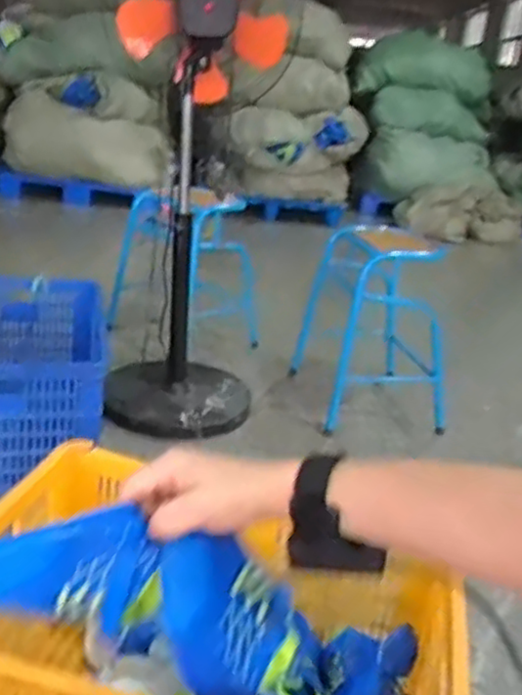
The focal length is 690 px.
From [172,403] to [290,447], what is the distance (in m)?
0.34

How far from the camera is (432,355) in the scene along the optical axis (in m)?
2.00

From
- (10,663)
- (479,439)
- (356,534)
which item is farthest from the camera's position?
(479,439)

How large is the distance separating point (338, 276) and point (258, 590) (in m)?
1.56

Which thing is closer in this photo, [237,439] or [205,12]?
[205,12]

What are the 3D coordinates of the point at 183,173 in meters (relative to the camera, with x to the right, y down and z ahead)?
(-0.213, -0.477, 1.877)

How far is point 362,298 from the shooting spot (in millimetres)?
1897

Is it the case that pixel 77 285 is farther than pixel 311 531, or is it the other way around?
pixel 77 285

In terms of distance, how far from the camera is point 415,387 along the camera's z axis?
2.02m

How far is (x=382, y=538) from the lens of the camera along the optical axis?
43.9cm

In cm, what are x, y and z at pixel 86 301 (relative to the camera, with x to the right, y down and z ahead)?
(-46.8, -12.3, 185.0)

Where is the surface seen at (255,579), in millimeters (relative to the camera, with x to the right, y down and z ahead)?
(-4, 174, 531)

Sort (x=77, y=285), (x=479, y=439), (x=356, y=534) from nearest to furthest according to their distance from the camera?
(x=356, y=534)
(x=77, y=285)
(x=479, y=439)

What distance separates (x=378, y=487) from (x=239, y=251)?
1.90 metres

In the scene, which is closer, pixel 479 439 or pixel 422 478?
pixel 422 478

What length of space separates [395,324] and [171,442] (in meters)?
0.72

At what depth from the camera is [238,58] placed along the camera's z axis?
6.050 ft

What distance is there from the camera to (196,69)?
1.72m

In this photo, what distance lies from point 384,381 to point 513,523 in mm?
1727

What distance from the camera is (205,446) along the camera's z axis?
1795 mm

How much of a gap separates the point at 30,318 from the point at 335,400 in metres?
0.86

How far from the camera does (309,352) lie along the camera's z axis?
222.3 cm

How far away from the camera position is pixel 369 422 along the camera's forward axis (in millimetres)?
1846
